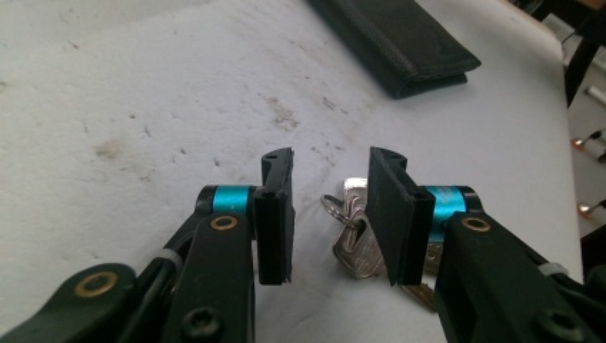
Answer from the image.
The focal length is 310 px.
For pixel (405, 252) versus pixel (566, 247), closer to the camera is pixel (405, 252).
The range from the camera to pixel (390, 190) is 8.5 cm.
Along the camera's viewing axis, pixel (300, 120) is 15.7 cm out.
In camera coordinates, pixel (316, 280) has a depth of 11.4 cm.
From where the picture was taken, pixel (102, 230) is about 9.9 cm away.
